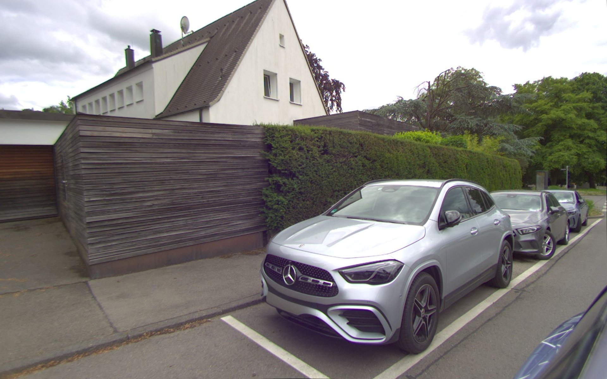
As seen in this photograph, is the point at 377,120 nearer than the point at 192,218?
No

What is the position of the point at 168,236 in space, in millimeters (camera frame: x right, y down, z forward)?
(-2166, 795, 5172)

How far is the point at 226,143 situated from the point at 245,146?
16.7 inches

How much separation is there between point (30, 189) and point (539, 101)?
54.9 metres

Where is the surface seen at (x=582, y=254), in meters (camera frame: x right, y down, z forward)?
(6.35, 1.47, 7.04)

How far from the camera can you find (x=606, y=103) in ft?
143

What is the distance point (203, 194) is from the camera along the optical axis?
5.60 meters

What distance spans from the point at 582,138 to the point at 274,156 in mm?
51010

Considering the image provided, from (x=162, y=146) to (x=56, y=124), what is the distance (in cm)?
5093

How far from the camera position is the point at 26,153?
27.3 feet

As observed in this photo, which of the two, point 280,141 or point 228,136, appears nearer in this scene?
point 228,136

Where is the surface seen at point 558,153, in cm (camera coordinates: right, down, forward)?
(3251, -398, 3934)

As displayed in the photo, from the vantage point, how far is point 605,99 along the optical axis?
45854 mm

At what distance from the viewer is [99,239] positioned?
14.9ft

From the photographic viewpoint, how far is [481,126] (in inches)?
943

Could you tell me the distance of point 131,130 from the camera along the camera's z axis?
188 inches

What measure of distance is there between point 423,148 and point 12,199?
37.9 ft

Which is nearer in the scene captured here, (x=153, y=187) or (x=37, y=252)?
(x=153, y=187)

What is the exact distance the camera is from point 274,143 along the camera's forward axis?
6.30 meters

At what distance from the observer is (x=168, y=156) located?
5.17 meters

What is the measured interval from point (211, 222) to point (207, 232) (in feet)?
0.60

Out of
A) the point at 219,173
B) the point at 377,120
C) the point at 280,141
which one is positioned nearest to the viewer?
the point at 219,173

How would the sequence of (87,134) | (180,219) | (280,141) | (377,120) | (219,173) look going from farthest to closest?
(377,120) → (280,141) → (219,173) → (180,219) → (87,134)
